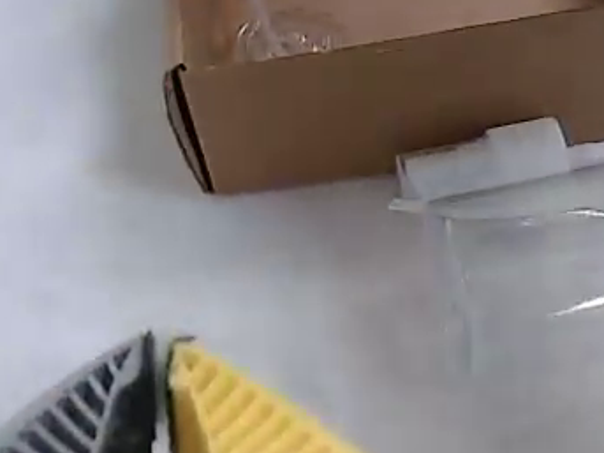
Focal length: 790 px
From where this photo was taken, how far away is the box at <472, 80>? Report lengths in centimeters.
25.2 cm
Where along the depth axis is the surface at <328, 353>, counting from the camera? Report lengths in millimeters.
242 mm
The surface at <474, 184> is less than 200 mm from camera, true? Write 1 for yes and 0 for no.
0
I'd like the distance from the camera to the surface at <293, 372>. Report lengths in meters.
0.239 m
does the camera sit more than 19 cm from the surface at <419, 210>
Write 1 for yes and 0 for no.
1
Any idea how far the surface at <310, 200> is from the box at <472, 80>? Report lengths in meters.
0.065 m
